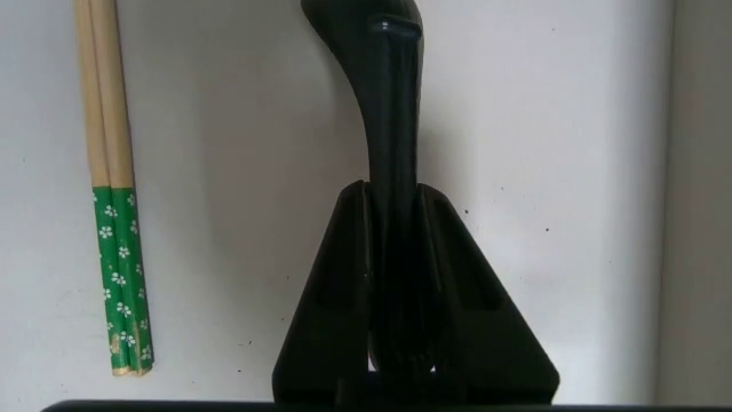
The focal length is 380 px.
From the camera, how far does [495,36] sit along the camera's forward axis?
0.514ft

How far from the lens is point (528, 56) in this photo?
0.158 metres

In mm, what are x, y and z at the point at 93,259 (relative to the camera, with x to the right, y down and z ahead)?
(-116, 23, 160)

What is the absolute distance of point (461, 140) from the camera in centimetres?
16.1

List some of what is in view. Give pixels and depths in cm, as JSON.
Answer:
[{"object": "chopsticks", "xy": [109, 196], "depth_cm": 15.5}, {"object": "pale drawer floor", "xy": [572, 172], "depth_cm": 16.5}]

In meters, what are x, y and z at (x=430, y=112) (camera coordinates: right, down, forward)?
(0.029, -0.039, 0.159)

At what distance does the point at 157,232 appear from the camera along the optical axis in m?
0.163

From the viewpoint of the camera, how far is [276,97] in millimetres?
163

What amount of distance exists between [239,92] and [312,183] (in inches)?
2.01

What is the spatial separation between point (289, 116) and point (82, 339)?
5.20 inches

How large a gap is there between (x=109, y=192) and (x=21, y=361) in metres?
0.082

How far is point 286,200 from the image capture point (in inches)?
6.64

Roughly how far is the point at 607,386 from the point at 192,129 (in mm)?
228

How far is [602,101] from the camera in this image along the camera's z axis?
0.530 ft

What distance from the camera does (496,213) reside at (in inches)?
6.54
